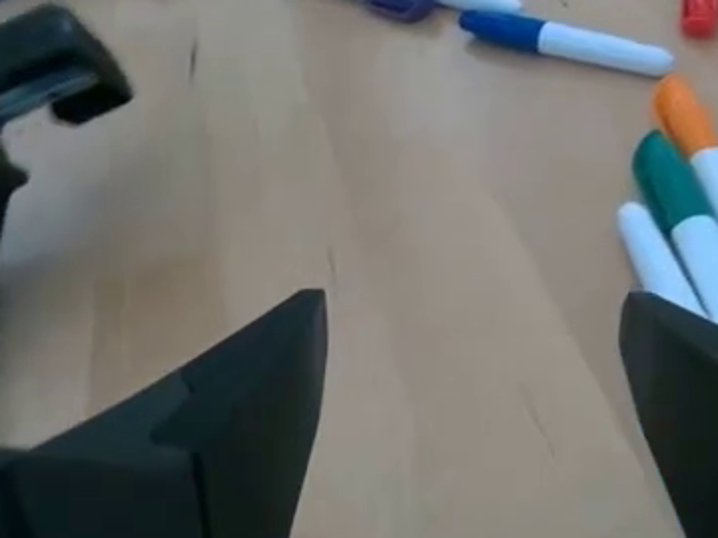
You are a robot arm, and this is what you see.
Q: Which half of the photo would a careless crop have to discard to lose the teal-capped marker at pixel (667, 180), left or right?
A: right
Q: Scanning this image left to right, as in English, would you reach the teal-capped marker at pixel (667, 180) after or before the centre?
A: after
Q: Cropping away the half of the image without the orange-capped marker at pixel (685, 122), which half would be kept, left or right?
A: right
